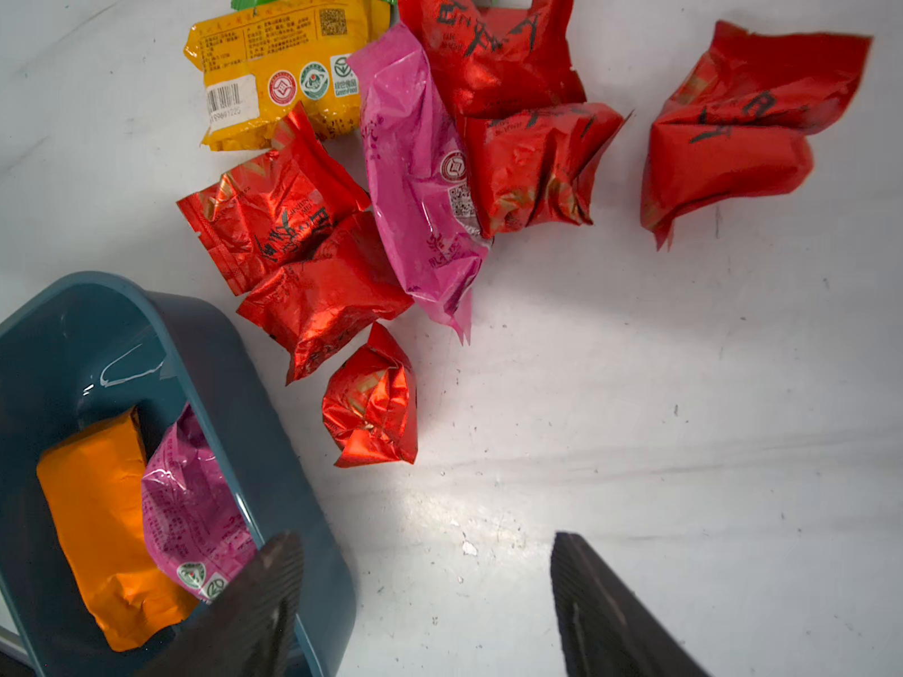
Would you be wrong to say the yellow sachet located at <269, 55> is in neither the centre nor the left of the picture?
yes
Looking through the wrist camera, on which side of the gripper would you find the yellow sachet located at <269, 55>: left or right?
left
